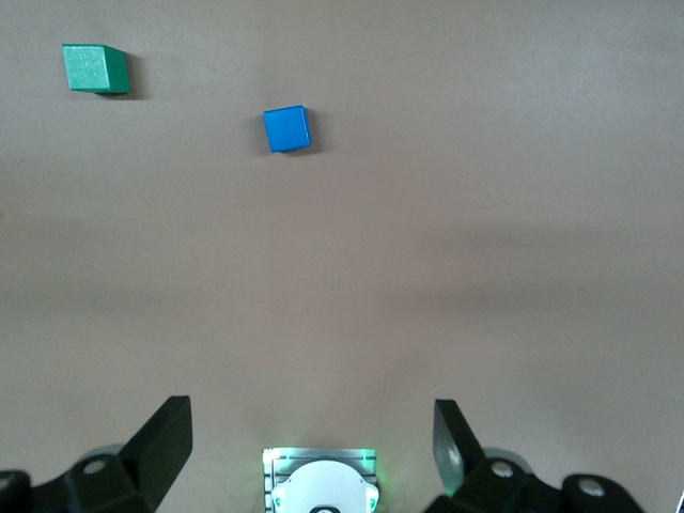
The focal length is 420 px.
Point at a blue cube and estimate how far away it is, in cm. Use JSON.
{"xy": [285, 128], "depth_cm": 50.6}
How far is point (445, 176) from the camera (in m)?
0.574
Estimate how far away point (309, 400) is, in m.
0.678
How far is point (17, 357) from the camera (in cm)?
64.7
